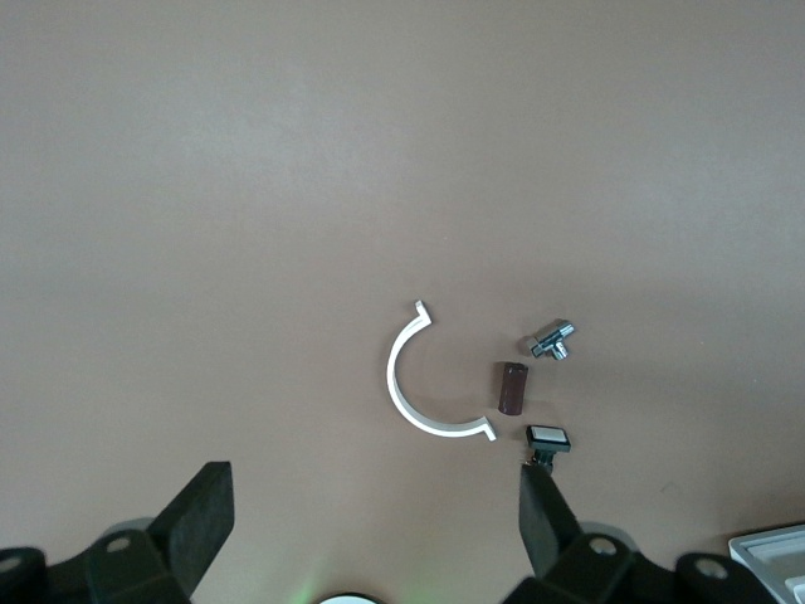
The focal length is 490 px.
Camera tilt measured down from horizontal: 78°
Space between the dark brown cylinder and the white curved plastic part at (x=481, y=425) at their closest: 2.0 cm
